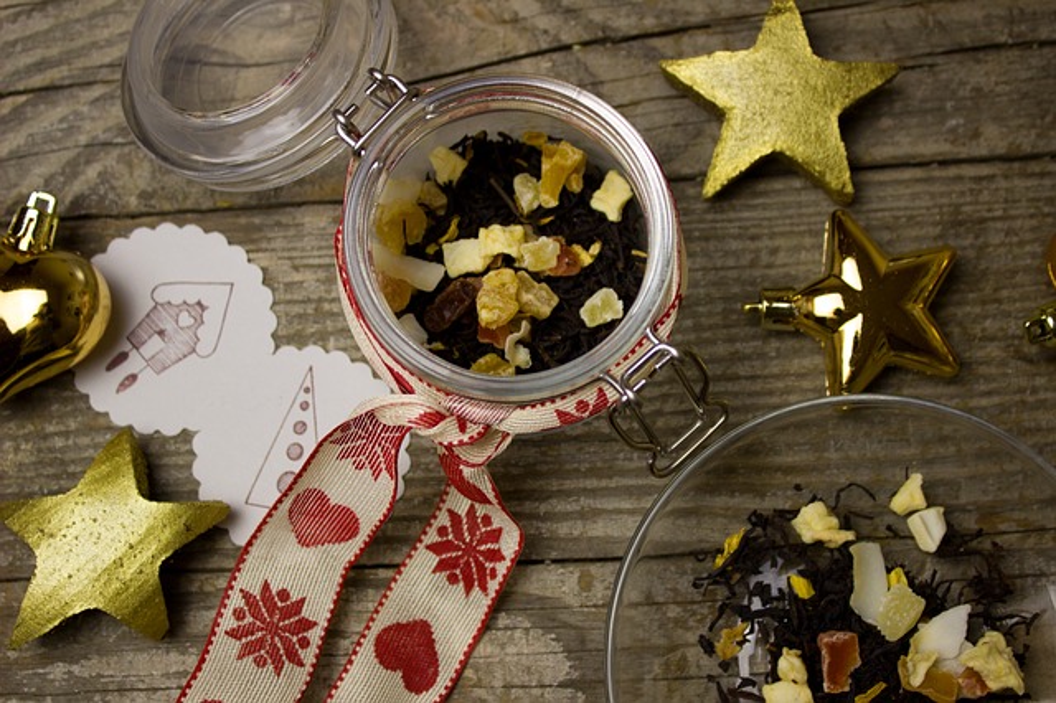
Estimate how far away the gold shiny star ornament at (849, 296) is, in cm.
50.4
